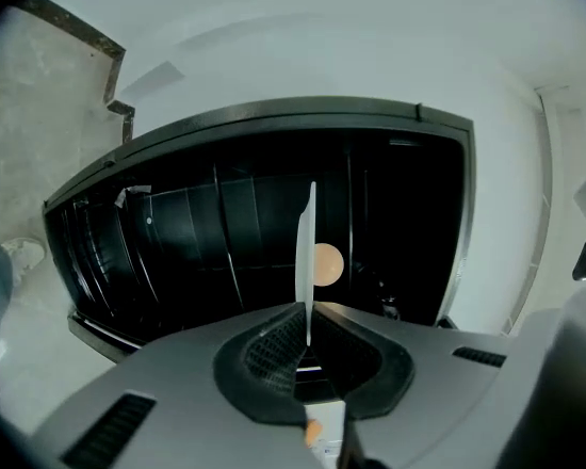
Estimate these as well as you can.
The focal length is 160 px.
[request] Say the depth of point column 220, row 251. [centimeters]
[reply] roughly 50.6 cm
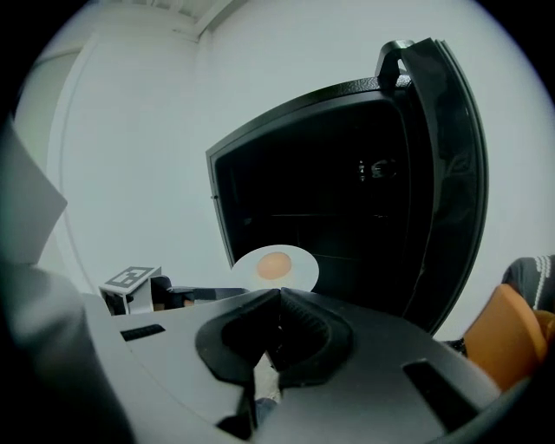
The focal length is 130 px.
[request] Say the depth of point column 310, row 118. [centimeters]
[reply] roughly 14.4 cm
